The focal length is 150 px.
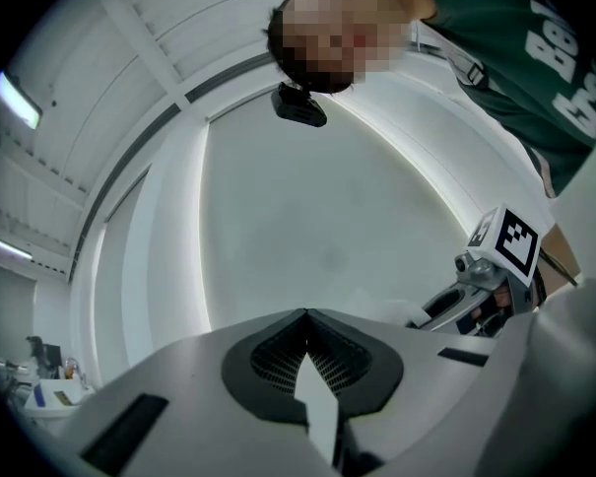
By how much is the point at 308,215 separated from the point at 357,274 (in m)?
0.19

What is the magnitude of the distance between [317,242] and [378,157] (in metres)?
0.34

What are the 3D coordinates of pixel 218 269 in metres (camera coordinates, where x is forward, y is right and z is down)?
(0.410, -0.237, 0.092)

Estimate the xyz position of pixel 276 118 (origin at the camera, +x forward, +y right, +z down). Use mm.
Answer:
(644, -116, -616)

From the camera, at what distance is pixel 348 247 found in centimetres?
33.7

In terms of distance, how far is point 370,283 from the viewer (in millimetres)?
298

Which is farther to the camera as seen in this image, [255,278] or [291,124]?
[291,124]

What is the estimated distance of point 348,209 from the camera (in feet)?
1.21

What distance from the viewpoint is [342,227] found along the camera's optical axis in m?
0.36

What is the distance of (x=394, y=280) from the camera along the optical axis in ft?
0.93

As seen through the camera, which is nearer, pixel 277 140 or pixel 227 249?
pixel 227 249

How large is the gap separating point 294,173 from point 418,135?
0.40m

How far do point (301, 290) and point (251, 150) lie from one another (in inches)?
23.61

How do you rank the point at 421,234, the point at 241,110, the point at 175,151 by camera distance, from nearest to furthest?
1. the point at 421,234
2. the point at 175,151
3. the point at 241,110

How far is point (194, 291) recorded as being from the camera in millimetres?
375

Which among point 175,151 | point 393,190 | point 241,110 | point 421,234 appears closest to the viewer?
point 421,234

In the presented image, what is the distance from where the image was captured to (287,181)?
45.6cm

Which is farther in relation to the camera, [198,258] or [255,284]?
[198,258]

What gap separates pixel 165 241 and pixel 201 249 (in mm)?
120

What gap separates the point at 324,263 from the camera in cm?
33.9

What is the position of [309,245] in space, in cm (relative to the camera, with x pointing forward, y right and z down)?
(36.3, 2.9, 1.8)

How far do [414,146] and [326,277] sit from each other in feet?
1.50

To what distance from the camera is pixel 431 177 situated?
1.030ft
